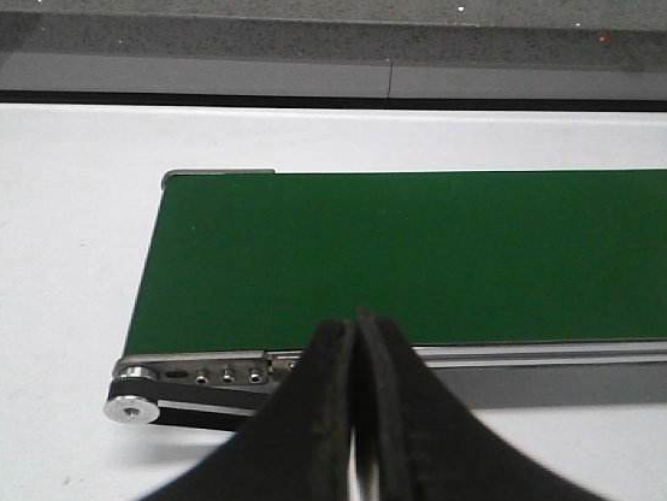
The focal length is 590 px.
> Compare pixel (x=399, y=351) with pixel (x=201, y=406): which one is closer to the camera?
Pixel (x=399, y=351).
> Pixel (x=13, y=189) is how far from the camera, in millimetres?
512 millimetres.
> From the camera, how far is pixel (x=80, y=157), in millimetres?
544 millimetres.
